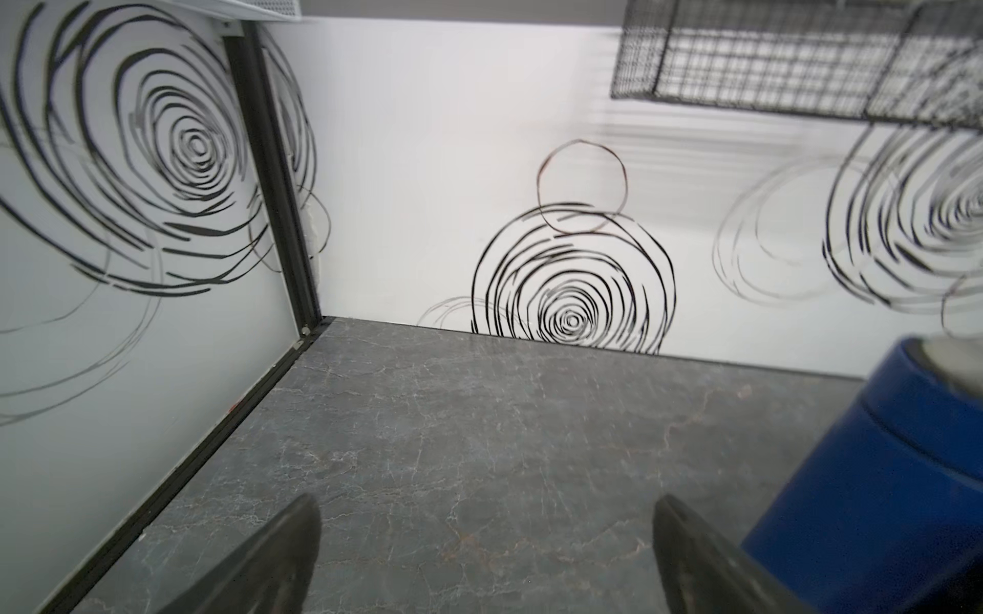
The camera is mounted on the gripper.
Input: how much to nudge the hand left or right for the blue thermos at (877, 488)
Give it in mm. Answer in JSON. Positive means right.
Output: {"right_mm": 182}
